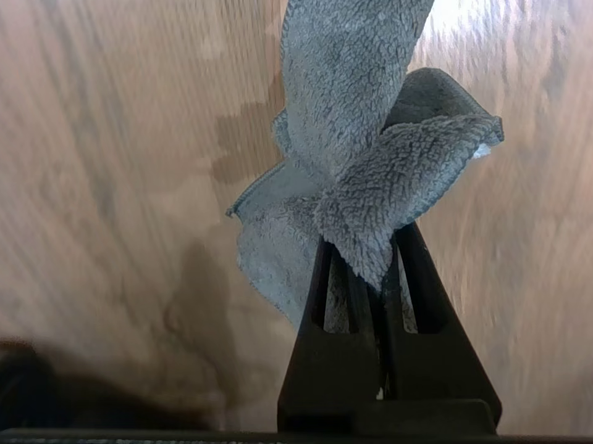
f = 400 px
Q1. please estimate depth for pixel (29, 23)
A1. Around 325 mm.

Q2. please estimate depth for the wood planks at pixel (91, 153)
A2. Around 374 mm.

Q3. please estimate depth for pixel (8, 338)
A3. Around 487 mm.

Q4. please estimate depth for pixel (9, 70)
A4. Around 343 mm.

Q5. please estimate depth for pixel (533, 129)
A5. Around 335 mm.

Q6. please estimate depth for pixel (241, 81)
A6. Around 334 mm.

